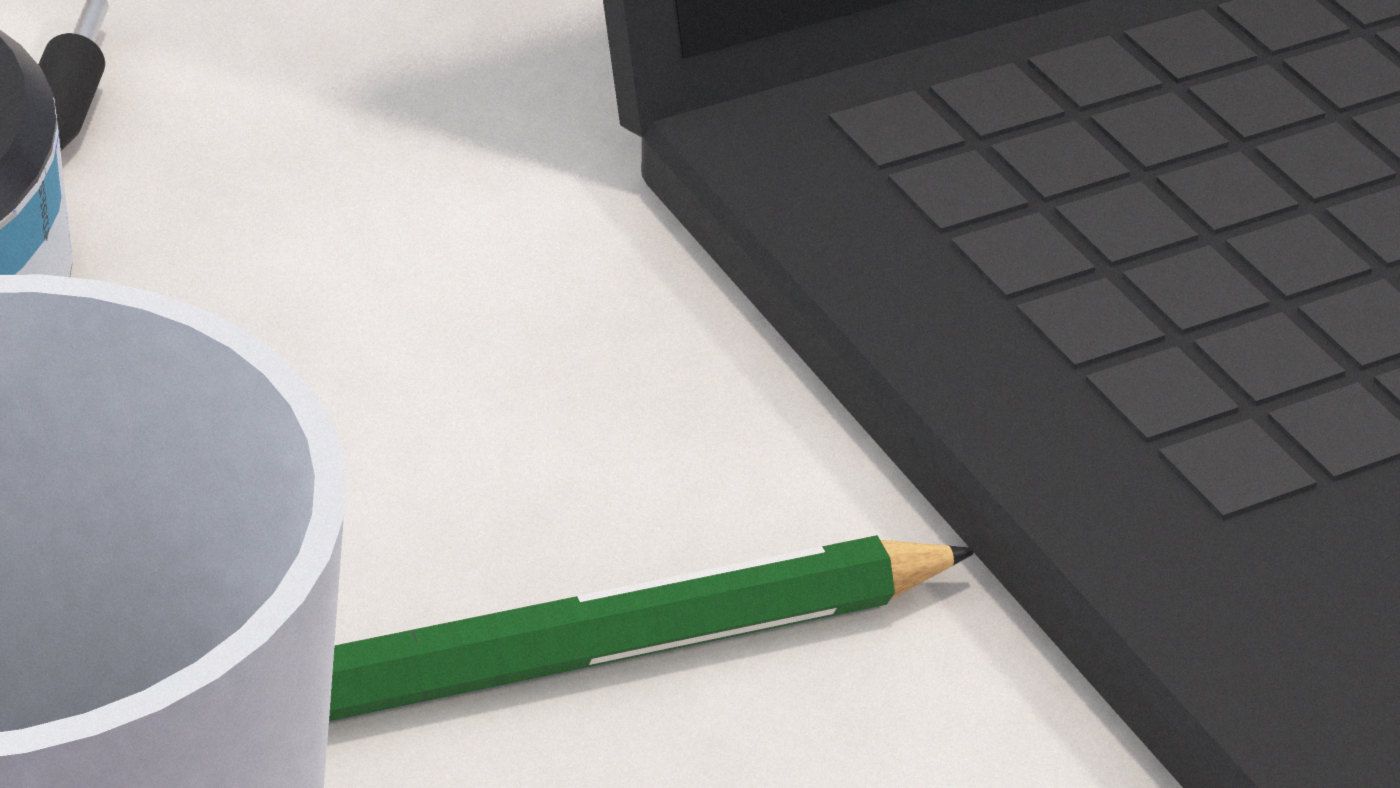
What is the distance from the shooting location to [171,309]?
0.35 meters

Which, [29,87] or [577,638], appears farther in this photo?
[29,87]

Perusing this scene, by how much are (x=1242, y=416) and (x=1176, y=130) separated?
7.2cm

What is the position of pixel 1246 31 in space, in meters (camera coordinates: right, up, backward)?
(0.092, 0.061, -0.579)

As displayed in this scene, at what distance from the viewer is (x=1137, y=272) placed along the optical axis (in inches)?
20.64

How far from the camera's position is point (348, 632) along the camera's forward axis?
0.48 m

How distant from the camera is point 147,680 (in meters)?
0.38

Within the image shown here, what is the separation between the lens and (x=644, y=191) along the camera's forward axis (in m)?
0.56

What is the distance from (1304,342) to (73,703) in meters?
0.21

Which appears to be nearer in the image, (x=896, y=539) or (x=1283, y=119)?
(x=896, y=539)

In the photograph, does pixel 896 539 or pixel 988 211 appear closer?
pixel 896 539

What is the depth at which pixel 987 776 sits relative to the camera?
45.7 centimetres

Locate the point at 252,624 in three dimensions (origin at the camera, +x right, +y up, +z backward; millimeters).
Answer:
(-41, -21, -313)

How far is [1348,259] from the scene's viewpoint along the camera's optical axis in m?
0.53

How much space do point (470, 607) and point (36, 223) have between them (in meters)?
0.09

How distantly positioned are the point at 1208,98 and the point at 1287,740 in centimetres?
14.9

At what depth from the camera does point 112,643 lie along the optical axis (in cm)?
37.4
